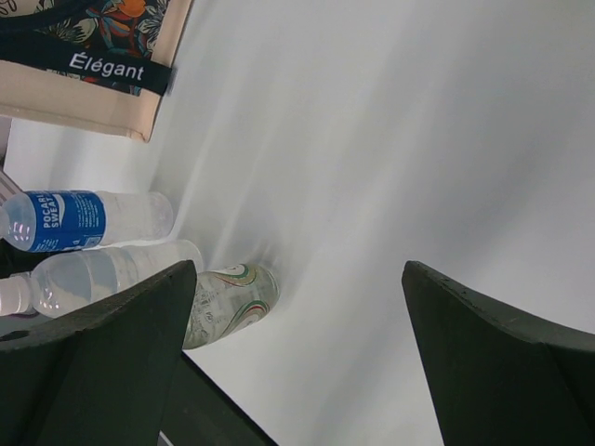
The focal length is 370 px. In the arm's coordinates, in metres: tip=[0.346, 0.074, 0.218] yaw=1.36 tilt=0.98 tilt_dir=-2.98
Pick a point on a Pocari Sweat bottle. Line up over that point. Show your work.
Pocari Sweat bottle: pixel (44, 220)
Going straight down, the gripper lands at: (409, 242)
Gap right in the image: about -0.309 m
Gap up in the image: about 0.022 m
Image right, in the arm's axes = (cos(yaw), sin(yaw)) = (cos(1.36), sin(1.36)) = (0.209, 0.978)
Image up, in the arm's axes = (-sin(yaw), cos(yaw)) = (-0.978, 0.209)
Move = gap right * image right + gap up * image up = -0.309 * (0.209, 0.978) + 0.022 * (-0.978, 0.209) = (-0.086, -0.298) m
Goal = tip + move = (0.346, 0.074) + (-0.086, -0.298) = (0.260, -0.224) m
Length of the move = sqrt((-0.086)^2 + (-0.298)^2) = 0.310 m
Lined up before moving (within 0.02 m)? 0.310 >= 0.02, so no
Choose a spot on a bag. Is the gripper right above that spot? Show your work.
Bag: pixel (85, 64)
Going straight down, the gripper lands at: (409, 242)
Gap right in the image: about -0.320 m
Gap up in the image: about 0.191 m
Image right, in the arm's axes = (cos(yaw), sin(yaw)) = (cos(1.36), sin(1.36)) = (0.209, 0.978)
Image up, in the arm's axes = (-sin(yaw), cos(yaw)) = (-0.978, 0.209)
Move = gap right * image right + gap up * image up = -0.320 * (0.209, 0.978) + 0.191 * (-0.978, 0.209) = (-0.254, -0.273) m
Goal = tip + move = (0.346, 0.074) + (-0.254, -0.273) = (0.092, -0.199) m
Length of the move = sqrt((-0.254)^2 + (-0.273)^2) = 0.373 m
Lined up (within 0.02 m)? 0.373 >= 0.02, so no
